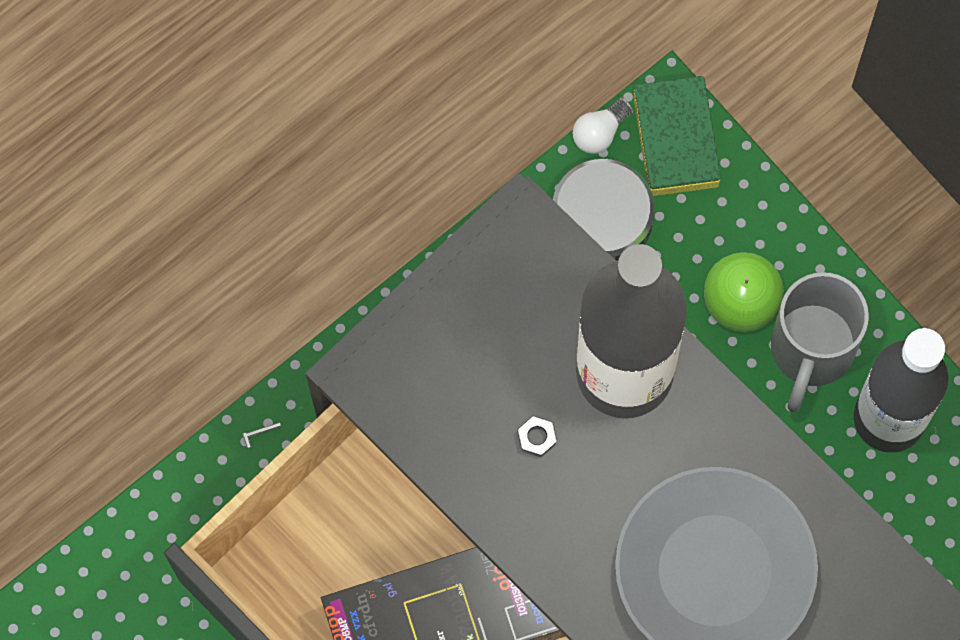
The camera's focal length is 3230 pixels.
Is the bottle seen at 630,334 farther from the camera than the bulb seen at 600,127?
No
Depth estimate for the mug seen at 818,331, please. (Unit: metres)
2.67
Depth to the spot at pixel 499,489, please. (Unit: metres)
2.48
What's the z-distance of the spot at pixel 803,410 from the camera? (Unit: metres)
2.66
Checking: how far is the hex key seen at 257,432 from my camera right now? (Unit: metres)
2.66
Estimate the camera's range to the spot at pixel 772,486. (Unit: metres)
2.46
